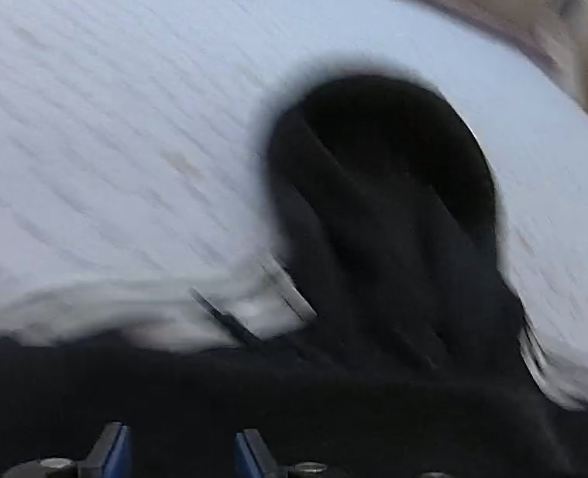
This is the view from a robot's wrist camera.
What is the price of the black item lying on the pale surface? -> The photo cannot show that.
Who's farther from the camera here, the hood at pixel [386, 215] or point [523, 77]? Tell me briefly. -> Point [523, 77] is further away.
Could you tell me how far apart the hood at pixel [386, 215] and point [302, 73] really are? Tell me briefly. -> Roughly 32.3cm in a straight line.
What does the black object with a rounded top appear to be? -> It appears to be the hood of a dark garment.
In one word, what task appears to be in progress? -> Folding
